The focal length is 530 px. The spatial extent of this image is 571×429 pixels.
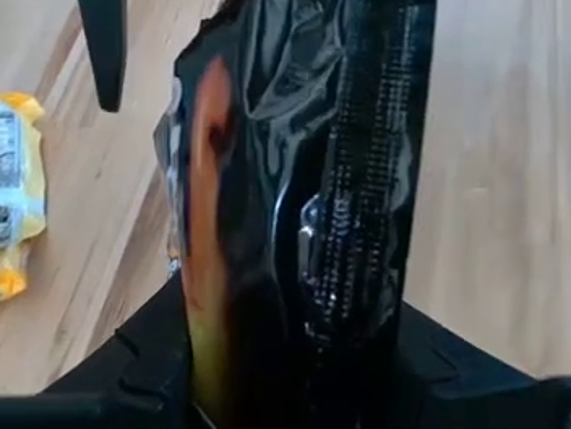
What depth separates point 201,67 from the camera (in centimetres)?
7.9

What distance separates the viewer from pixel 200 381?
2.98 inches

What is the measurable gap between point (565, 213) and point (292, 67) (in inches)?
6.78

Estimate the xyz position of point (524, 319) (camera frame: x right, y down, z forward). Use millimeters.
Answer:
(82, 36, 195)

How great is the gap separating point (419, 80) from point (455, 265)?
0.153 metres

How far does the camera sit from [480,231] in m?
0.211

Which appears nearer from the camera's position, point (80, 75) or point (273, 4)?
point (273, 4)

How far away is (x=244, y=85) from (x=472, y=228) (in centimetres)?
16.1

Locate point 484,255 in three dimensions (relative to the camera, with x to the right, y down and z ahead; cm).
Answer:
(7.3, 1.5, 20.7)

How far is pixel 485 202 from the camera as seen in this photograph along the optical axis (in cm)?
21.6

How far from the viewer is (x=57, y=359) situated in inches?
8.62

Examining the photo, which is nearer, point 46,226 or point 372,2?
point 372,2

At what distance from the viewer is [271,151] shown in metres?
0.071

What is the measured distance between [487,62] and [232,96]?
7.91 inches

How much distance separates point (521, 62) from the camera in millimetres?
240

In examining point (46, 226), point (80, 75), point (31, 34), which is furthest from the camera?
point (31, 34)

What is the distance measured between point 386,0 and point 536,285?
0.161 metres

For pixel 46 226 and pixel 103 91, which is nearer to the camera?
pixel 103 91

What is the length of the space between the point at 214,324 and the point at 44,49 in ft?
0.979

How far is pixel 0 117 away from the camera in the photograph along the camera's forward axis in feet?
0.846

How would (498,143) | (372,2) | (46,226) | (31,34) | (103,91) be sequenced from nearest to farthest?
(372,2) < (103,91) < (498,143) < (46,226) < (31,34)

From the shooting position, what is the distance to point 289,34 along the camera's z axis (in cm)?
7.0

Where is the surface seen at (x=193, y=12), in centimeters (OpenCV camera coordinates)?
(-5.3, -11.7, 29.6)
